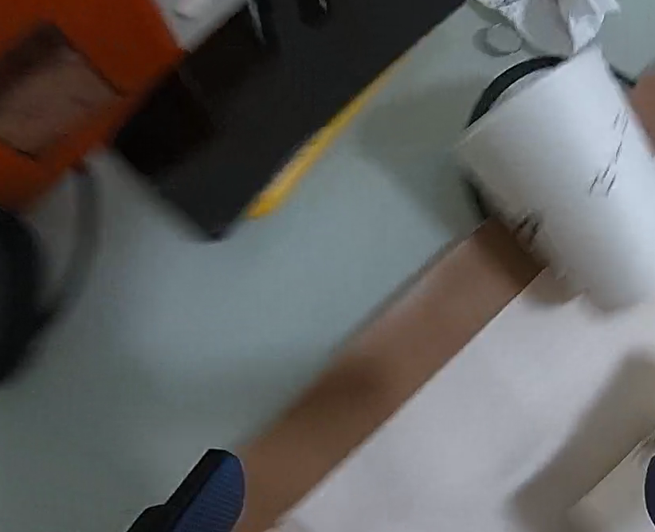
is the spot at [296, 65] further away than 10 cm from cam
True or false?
true
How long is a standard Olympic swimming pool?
50 metres
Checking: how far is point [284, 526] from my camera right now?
about 22 cm
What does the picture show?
A tilted, slightly blurry view of a pale tabletop with a white cup, a brown-edged white surface, a flat black object with a yellow edge, and an orange object in the corner.
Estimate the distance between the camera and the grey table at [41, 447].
about 23 cm
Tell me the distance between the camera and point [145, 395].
about 23 cm
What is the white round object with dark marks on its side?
A white cup
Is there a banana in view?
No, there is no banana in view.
